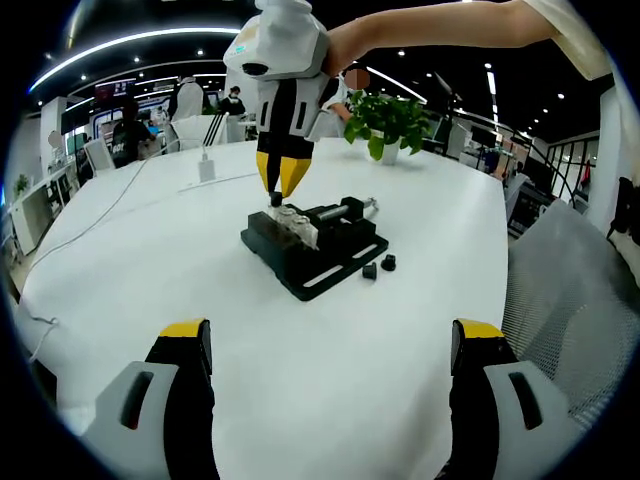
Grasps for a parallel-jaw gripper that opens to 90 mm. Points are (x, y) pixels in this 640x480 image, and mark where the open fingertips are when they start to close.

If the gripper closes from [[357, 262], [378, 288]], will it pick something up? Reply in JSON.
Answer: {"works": true}

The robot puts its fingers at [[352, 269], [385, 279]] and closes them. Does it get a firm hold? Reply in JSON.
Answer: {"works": true}

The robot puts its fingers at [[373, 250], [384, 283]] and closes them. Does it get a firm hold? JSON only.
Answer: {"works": false, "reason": "slips"}

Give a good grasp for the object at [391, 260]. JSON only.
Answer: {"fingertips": [[383, 252], [391, 280]]}

